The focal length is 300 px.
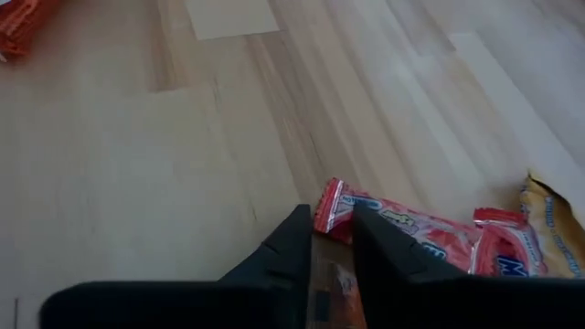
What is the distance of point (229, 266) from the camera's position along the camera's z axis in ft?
0.313

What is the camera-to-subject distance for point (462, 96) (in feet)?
0.481

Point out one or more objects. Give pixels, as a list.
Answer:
- pink wrapper [412, 228]

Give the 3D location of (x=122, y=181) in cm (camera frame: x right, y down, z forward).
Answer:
(-5.9, 0.5, 10.1)

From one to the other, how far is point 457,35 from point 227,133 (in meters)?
0.142

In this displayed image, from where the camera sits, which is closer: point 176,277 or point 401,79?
point 176,277

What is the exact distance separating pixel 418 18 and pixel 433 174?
95mm

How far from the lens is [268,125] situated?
0.120 meters

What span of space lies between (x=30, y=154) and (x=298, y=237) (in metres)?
0.095

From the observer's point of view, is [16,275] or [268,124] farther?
[268,124]

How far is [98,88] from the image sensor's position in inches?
4.47

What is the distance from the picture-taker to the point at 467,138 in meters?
0.136

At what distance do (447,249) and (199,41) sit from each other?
12.9 cm

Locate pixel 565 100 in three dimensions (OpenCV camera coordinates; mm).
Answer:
(146, -35, 159)

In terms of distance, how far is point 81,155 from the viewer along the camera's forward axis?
10.2 centimetres

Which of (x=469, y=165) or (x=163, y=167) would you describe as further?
(x=469, y=165)

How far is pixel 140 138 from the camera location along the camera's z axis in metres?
0.108

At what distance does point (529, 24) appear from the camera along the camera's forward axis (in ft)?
0.596
